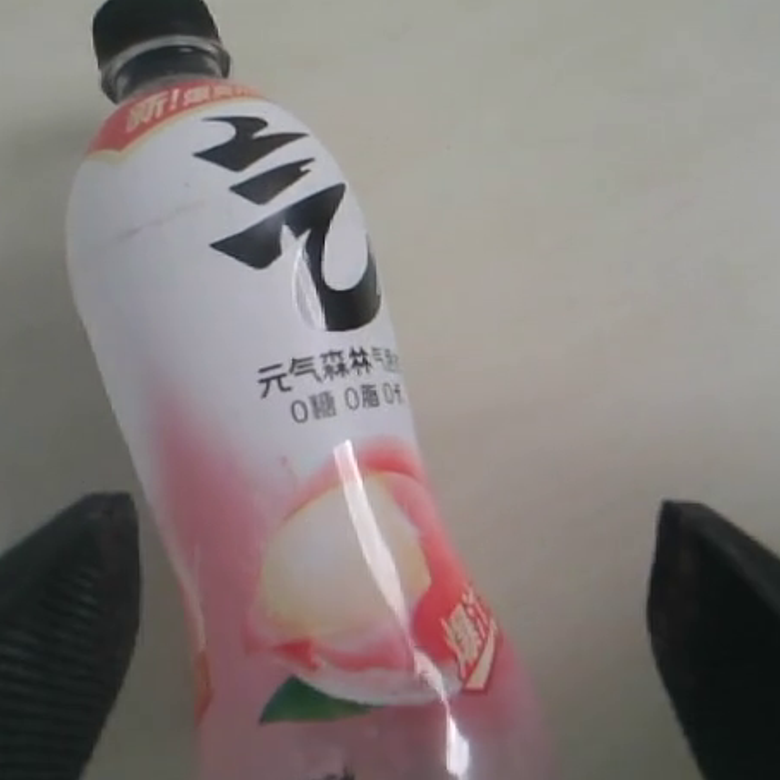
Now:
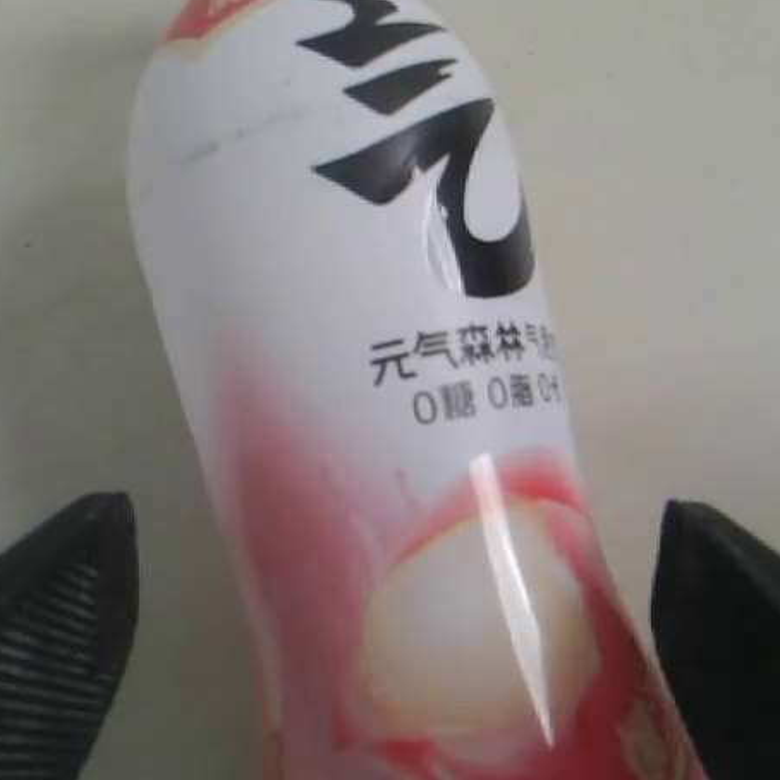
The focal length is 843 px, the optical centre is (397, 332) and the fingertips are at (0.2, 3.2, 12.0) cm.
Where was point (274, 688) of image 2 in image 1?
[200, 622]
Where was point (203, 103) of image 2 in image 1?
[125, 200]
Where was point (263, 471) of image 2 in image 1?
[184, 466]
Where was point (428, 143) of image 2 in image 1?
[294, 222]
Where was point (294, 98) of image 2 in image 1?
[193, 195]
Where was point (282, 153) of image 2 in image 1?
[186, 235]
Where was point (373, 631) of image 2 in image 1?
[268, 570]
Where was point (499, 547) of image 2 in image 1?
[356, 504]
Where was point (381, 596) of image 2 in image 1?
[273, 545]
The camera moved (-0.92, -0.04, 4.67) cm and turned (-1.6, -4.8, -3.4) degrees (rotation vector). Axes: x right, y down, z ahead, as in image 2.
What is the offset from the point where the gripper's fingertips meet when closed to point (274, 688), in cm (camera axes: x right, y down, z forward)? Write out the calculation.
Same point in image 1: (200, 622)
Lens distortion: small
Without the rotation = (200, 622) rotated by (1.6, 4.8, 3.4) degrees = (259, 582)
Disparity in y = 582 - 688 = -106 px
Pixels from centre = 582 - 332 = 250 px
Depth = (focal length * move down - pixels from centre * move ahead) / disparity = (843 * (-0.04) - 250 * 4.67) / (-106) = (-33.72 - 1167.5) / (-106) = -1201.22 / (-106) = 11.3 cm
Right of the camera = (x - centre x) * depth / focal length = (274 - 397) * 11.3 / 843 = -1.6 cm
Down from the camera = (y - centre y) * depth / focal length = (688 - 332) * 11.3 / 843 = 4.8 cm
From the fingertips = (right, down, depth) - fingertips = (-1.6, 4.8, 11.3) - (0.2, 3.2, 12.0) = (-1.8, 1.6, -0.7) cm
Between the fingers? maybe
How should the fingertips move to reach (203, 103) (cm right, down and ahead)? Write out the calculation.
Same point in image 1: (125, 200)
Lens distortion: small
Without the rotation = (125, 200) rotated by (1.6, 4.8, 3.4) degrees = (209, 165)
Disparity in y = 165 - 103 = 62 px
Pixels from centre = 165 - 332 = -167 px
Depth = (focal length * move down - pixels from centre * move ahead) / disparity = (843 * (-0.04) - (-167) * 4.67) / 62 = (-33.72 - (-779.89)) / 62 = 746.17 / 62 = 12.0 cm
Right of the camera = (x - centre x) * depth / focal length = (203 - 397) * 12.0 / 843 = -2.8 cm
Down from the camera = (y - centre y) * depth / focal length = (103 - 332) * 12.0 / 843 = -3.3 cm
From the fingertips = (right, down, depth) - fingertips = (-2.8, -3.3, 12.0) - (0.2, 3.2, 12.0) = (-3.0, -6.5, 0.0) cm
Between the fingers? no
